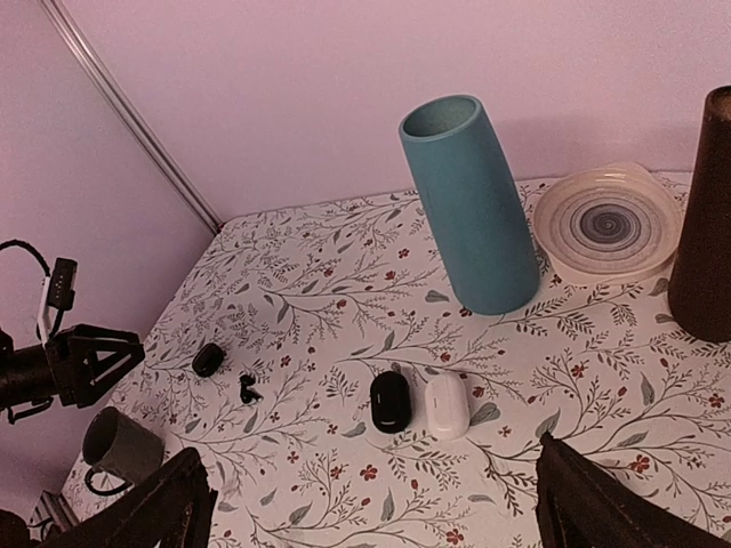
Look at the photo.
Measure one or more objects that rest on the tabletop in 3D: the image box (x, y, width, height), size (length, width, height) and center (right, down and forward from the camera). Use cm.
- white computer mouse: [425, 372, 44, 68]; [5.9, 3.6, 2.4]; [7.6, 12.4, 33.7] cm
- black computer mouse: [370, 371, 42, 63]; [6.0, 3.7, 2.4]; [2.7, 12.7, 36.7] cm

